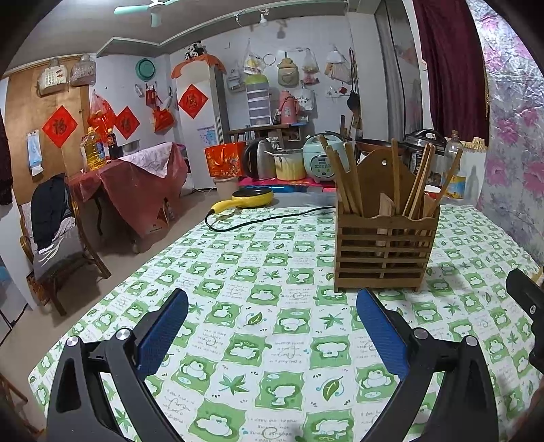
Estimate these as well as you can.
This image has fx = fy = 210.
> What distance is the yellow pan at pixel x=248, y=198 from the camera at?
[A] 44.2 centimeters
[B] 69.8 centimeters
B
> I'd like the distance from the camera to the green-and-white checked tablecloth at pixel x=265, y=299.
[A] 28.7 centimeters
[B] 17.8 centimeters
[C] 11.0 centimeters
A
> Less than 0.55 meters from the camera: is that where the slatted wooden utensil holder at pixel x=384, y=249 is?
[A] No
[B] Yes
B
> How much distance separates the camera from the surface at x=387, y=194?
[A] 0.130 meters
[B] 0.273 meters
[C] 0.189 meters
B
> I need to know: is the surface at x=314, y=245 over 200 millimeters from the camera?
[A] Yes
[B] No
A
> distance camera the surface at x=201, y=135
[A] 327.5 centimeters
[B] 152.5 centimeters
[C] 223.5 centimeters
C
